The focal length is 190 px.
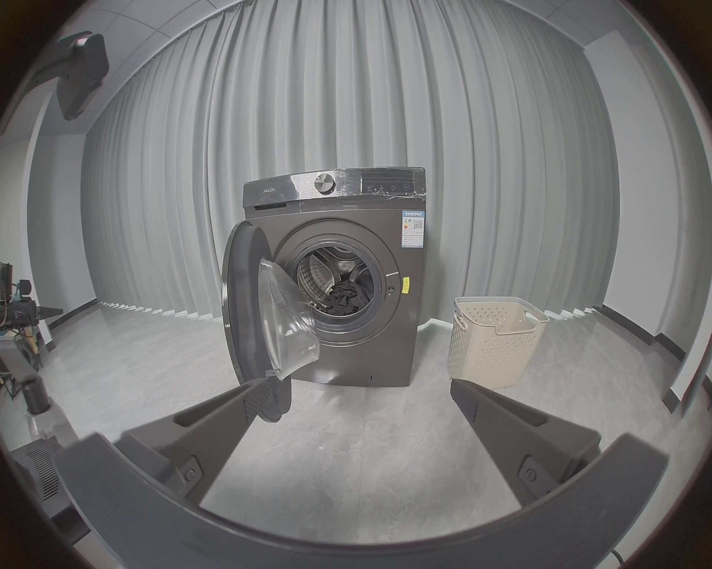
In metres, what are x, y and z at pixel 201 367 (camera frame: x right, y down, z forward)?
(-0.857, 0.463, 0.844)

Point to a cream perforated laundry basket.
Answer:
[493,341]

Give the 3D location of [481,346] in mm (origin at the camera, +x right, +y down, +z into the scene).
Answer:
(464, 231, 621)

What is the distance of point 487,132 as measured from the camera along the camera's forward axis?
81.5 centimetres

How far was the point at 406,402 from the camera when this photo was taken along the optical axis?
0.697 metres

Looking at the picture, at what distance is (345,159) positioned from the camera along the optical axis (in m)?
0.963

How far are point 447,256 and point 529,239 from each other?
0.616 m

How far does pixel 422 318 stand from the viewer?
4.054 ft

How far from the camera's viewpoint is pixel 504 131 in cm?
79.6

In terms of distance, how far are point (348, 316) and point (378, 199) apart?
1.461ft

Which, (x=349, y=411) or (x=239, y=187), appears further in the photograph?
(x=239, y=187)

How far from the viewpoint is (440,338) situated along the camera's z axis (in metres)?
1.114

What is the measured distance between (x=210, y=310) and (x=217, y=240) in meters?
0.587

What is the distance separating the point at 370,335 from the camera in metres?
0.687

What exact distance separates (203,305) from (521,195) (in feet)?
8.094

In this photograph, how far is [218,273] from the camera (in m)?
1.196

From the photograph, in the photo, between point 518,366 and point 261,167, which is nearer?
point 518,366

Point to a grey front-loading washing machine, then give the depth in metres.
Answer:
[334,199], 0.539 metres

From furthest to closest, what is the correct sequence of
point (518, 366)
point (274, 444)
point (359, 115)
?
point (359, 115), point (518, 366), point (274, 444)
